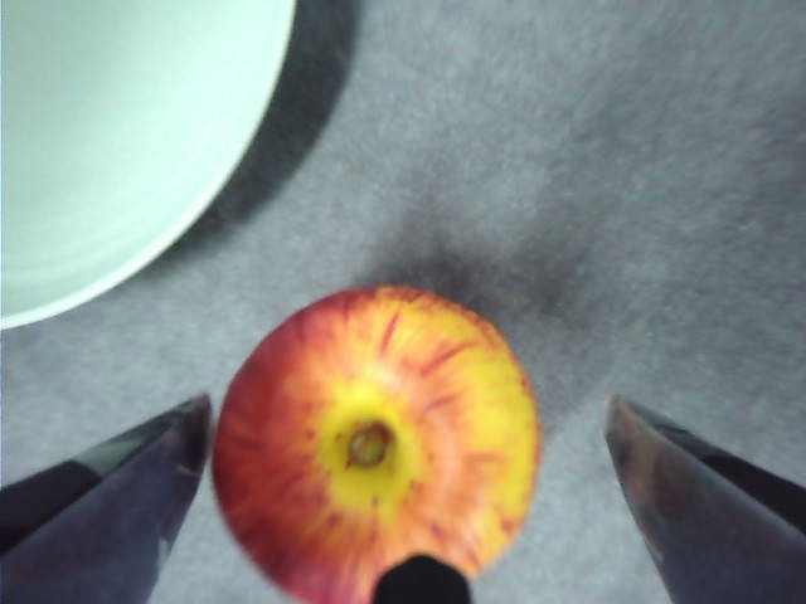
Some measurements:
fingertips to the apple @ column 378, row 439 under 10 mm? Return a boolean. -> False
